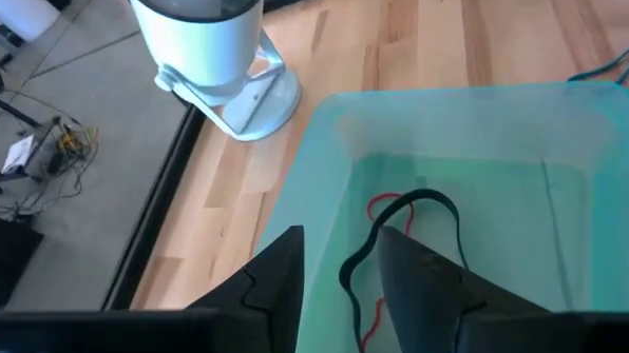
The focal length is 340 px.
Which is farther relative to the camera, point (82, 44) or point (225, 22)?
point (82, 44)

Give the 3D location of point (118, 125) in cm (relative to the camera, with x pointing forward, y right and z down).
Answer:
(235.3, -136.2, -35.2)

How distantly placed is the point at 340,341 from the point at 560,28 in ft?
1.002

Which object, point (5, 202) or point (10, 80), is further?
point (10, 80)

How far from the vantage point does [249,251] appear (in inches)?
11.93

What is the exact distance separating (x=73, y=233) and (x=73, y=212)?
17.5cm

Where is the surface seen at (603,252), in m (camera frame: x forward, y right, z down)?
(0.194, 0.165, 0.043)

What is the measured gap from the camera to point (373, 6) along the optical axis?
1.366 ft

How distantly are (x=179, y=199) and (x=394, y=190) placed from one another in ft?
0.793

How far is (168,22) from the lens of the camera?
24.0cm

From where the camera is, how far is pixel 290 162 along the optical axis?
33.9 centimetres

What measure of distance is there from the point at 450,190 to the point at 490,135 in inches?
1.85

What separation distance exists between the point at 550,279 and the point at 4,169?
10.987 feet

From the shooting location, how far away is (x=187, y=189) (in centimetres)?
38.7

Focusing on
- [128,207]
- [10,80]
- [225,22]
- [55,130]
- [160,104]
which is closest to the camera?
[225,22]

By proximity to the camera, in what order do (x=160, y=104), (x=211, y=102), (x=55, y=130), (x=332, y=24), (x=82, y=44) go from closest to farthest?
(x=211, y=102) → (x=332, y=24) → (x=160, y=104) → (x=55, y=130) → (x=82, y=44)

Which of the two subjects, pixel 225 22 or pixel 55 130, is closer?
pixel 225 22

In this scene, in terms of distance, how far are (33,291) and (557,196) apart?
2.370 metres

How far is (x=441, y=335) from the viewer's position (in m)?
0.065

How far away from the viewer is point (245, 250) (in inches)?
12.03

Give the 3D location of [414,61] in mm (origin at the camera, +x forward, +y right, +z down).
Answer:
(339, 98, -113)

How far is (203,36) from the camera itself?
254 millimetres

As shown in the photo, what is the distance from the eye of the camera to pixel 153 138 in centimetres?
208.3
